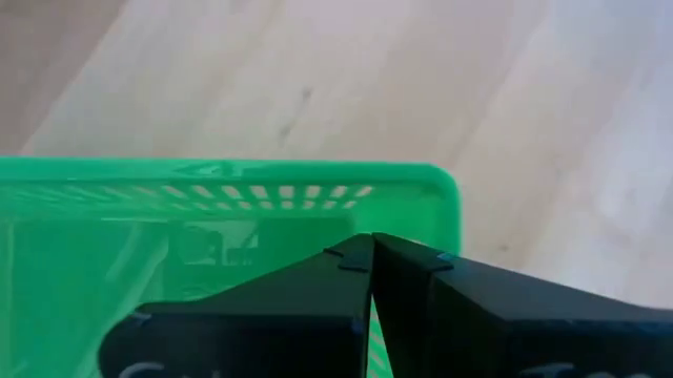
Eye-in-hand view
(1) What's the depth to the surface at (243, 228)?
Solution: It's about 12.2 cm away.
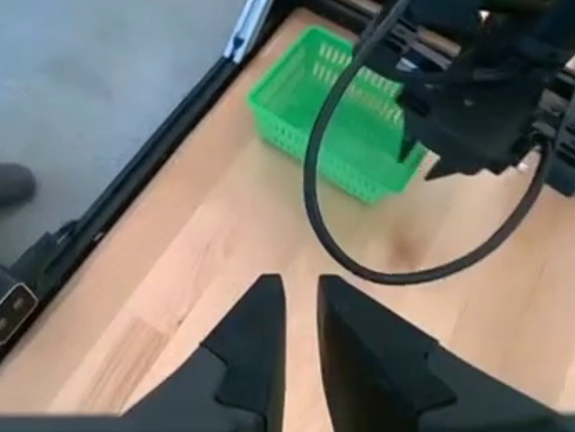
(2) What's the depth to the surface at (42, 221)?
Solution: It's about 127.3 cm away.
